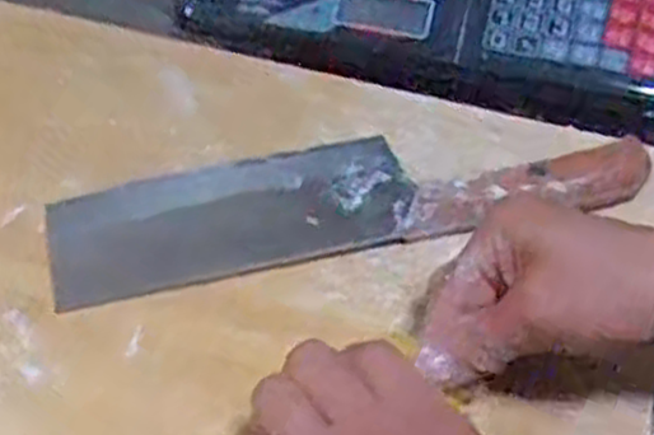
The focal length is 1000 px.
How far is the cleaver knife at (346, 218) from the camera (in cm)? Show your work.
Edge pixels: (46, 256), (642, 142)
Actual size across the line of sight ≈ 30.9 cm
Apparent size = √((642 - 46)² + (256 - 142)²) = 607 px
Distance from the camera = focal length · actual size / apparent size = 1000 · 30.9 / 607 = 50.9 cm
